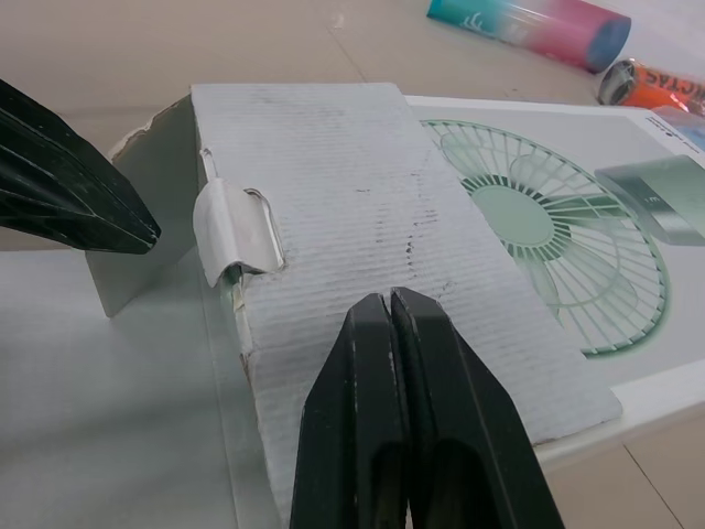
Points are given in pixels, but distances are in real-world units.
Query: Work out how far the point at x=128, y=229 is from the point at x=552, y=218.
Result: 5.3 inches
Query: Work out how far the point at x=67, y=175 is from the point at x=392, y=89.
Result: 4.6 inches
Query: Work out how far the point at x=567, y=430 is from the point at x=576, y=208.
Result: 3.6 inches
Query: Compute the depth of the point at x=86, y=193 in camera coordinates.
Result: 4.4 inches
Query: whats closer to the camera the point at x=67, y=175 or the point at x=552, y=218
Result: the point at x=67, y=175
Query: Tell me if the point at x=392, y=89 is beyond 16 inches from the camera. Answer yes or no.
Result: no
